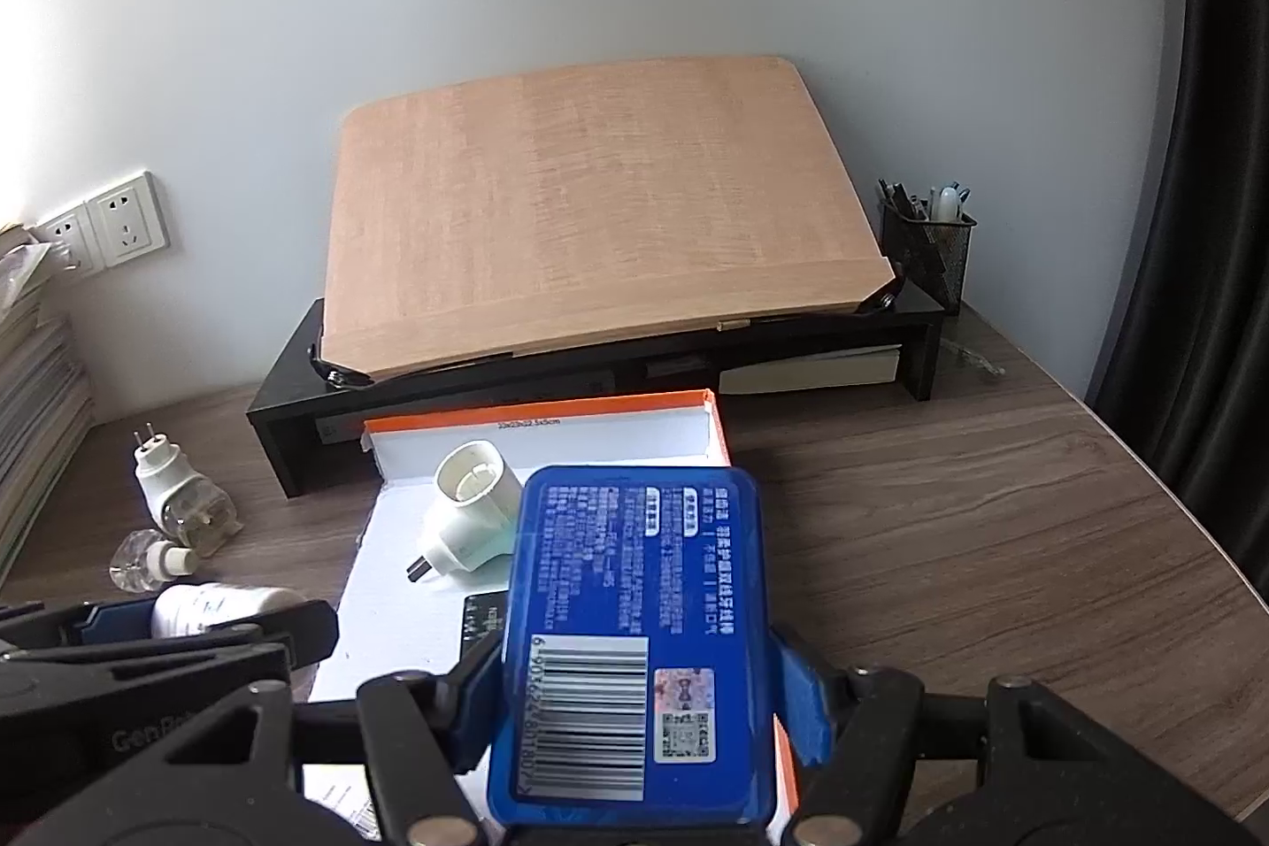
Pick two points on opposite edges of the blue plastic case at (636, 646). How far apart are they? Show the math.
Real span ≈ 5.1 cm
Opposite edges: (504, 646), (766, 646)
Span in pixels = 766 - 504 = 262 px
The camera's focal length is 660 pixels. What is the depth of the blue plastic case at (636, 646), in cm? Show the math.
Distance from the camera = focal length × real span / span in pixels = 660 × 5.1 / 262 = 12.8 cm
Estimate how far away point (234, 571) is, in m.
0.39
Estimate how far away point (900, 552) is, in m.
0.36
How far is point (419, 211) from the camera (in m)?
0.43
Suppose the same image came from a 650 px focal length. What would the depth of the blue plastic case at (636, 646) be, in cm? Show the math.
Distance from the camera = focal length × real span / span in pixels = 650 × 5.1 / 262 = 12.7 cm
